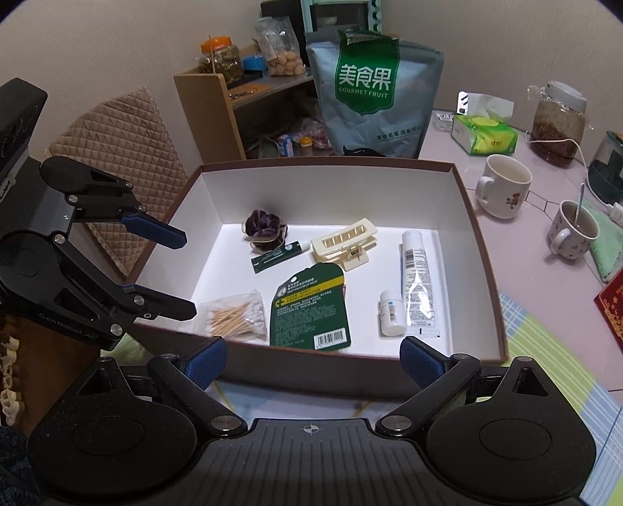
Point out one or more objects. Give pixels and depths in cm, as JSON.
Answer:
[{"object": "long white tube", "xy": [419, 288], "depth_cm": 32.6}, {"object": "small white bottle", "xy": [391, 313], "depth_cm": 30.0}, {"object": "slim green tube", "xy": [278, 257], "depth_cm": 39.0}, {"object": "big Gourmet Fruit bag", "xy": [370, 97], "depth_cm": 31.1}, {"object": "purple scrunchie", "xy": [265, 230], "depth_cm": 38.8}, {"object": "dark green lip-salve card", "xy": [310, 311], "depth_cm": 29.8}]

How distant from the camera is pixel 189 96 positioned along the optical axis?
2.775 ft

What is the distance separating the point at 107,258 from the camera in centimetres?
103.5

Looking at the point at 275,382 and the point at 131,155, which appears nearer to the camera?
the point at 275,382

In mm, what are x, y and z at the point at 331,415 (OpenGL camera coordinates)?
(21, -148, -267)

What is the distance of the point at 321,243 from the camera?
37.2cm

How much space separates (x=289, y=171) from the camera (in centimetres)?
36.2

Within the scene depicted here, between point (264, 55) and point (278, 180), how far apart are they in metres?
0.79

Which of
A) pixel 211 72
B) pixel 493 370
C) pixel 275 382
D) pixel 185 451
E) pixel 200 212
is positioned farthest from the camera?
pixel 211 72

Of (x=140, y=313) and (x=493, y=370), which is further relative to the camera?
(x=140, y=313)

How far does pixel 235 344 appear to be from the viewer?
20.2 cm

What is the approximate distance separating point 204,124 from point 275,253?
79.1 cm

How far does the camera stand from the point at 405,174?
1.100 feet

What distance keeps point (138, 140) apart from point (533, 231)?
114.0 centimetres

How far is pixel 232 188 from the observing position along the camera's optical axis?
395 millimetres

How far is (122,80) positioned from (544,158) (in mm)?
1326

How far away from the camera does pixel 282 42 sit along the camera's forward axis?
0.78 meters

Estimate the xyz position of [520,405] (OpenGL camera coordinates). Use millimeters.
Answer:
(50, -33, -50)
